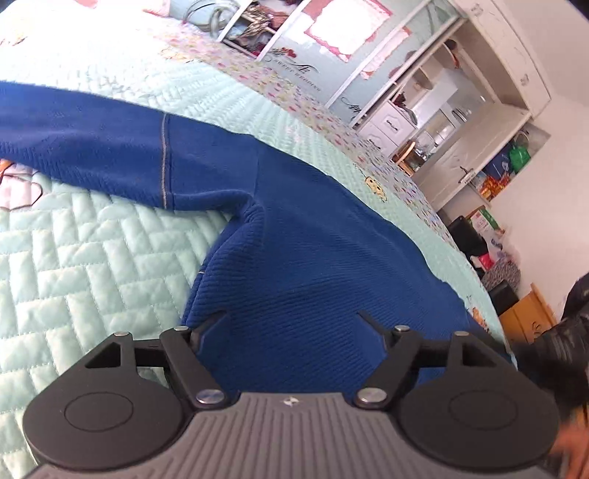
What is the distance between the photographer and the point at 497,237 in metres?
1.72

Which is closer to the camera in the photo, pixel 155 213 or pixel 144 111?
pixel 155 213

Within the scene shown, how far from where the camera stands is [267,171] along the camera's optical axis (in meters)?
0.30

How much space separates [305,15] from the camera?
4.925 ft

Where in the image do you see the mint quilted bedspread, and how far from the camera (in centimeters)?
(74, 265), 11.4 centimeters

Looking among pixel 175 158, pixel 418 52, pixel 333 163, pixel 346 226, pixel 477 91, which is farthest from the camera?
pixel 477 91

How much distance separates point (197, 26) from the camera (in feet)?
5.09

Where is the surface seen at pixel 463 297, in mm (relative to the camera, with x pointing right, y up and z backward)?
(432, -118, -575)

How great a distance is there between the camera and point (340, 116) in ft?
6.81

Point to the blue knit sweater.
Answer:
(302, 258)

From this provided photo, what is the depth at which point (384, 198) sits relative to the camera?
0.66 meters

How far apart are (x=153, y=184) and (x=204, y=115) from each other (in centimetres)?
19.4

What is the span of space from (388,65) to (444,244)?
1756 mm

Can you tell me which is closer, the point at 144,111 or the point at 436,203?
the point at 144,111

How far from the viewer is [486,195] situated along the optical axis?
6.963 ft

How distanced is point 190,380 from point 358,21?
235.9 cm

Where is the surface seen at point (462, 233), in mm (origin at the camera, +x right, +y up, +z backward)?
(1182, 114, -1611)

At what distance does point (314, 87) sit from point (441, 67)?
1480 millimetres

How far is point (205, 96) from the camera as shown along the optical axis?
0.37 meters
